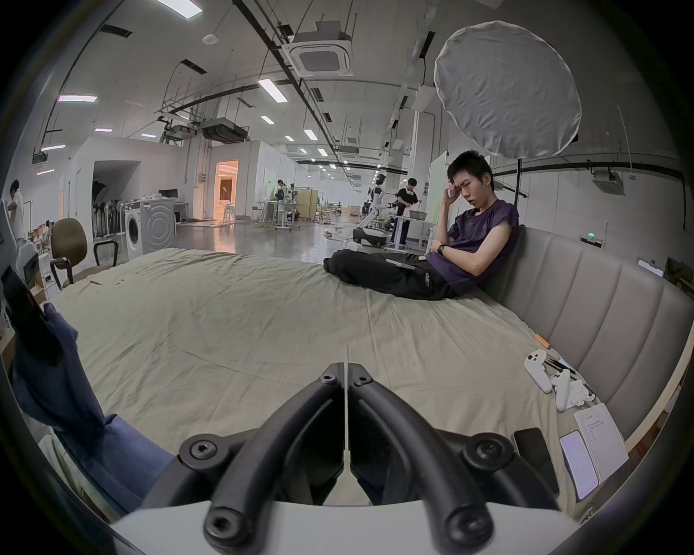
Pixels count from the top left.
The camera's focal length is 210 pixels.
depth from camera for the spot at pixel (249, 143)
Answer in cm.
roughly 564.9 centimeters
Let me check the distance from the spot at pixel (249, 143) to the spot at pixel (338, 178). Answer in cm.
roughly 348.7 centimeters
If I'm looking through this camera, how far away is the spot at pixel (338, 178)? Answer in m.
roughly 6.653 meters
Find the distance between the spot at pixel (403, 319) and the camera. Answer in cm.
roughly 58.0 centimeters
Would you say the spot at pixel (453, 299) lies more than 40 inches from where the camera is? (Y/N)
N
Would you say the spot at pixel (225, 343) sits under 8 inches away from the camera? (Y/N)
N
